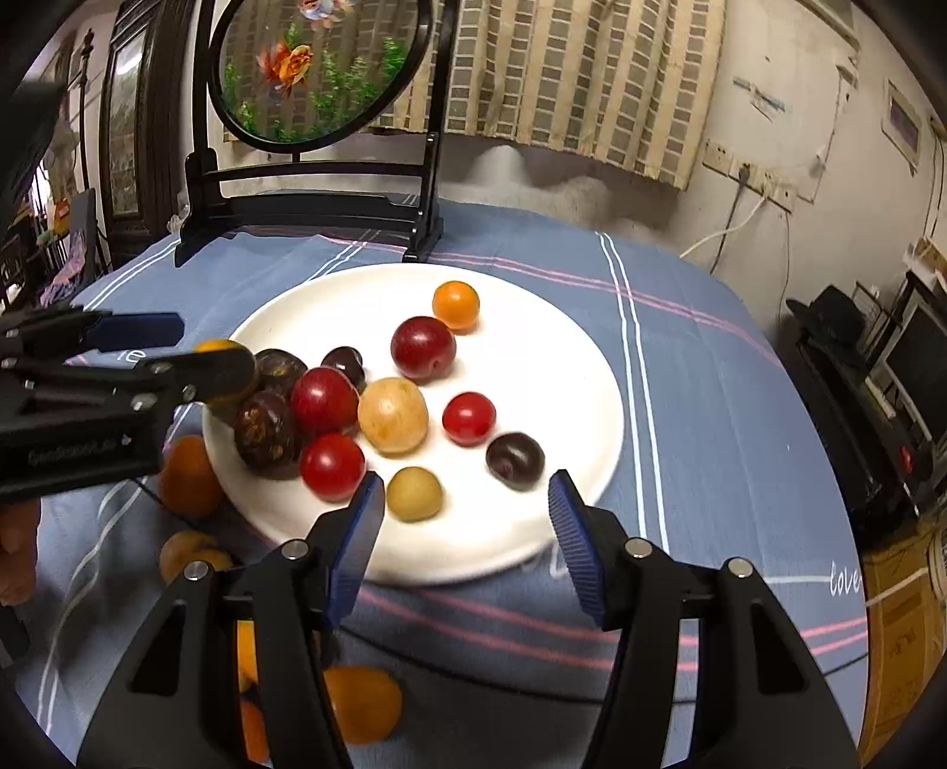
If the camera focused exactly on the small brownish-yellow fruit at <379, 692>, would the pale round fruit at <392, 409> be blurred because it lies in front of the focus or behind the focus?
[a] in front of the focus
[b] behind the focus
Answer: [b] behind the focus
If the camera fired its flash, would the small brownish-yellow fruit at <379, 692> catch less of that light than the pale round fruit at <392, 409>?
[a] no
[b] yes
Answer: [a] no
